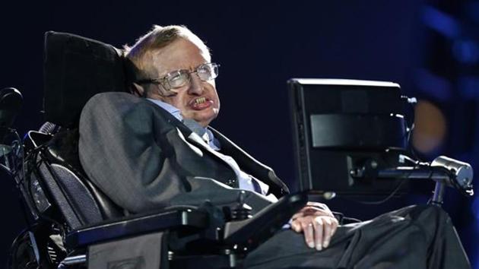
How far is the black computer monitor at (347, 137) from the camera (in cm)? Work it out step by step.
Endpoints: (293, 135), (408, 135)
Physical size ≈ 24.6 cm
Size in pixels = 408 - 293 = 115 px
Focal length ≈ 3600 px
Depth = focal length × physical size / size in pixels = 3600 × 24.6 / 115 = 770.1 cm
